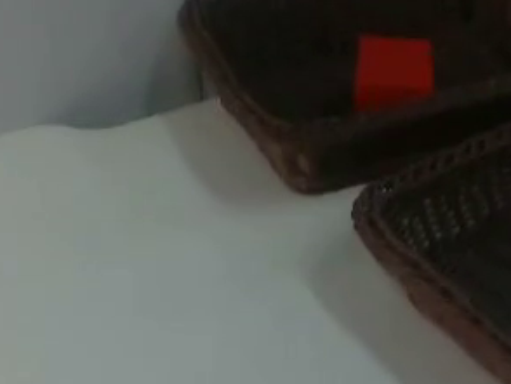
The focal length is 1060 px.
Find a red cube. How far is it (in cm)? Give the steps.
Position in the image: (391, 70)
Opposite edges: (355, 73), (433, 73)
Apparent size = 433 − 355 = 78 px
True size ≈ 4.9 cm
Distance = focal length × true size ÷ apparent size = 1060 × 4.9 ÷ 78 = 66.6 cm
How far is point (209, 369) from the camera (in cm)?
59.8
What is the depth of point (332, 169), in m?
0.681
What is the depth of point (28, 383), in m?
0.597
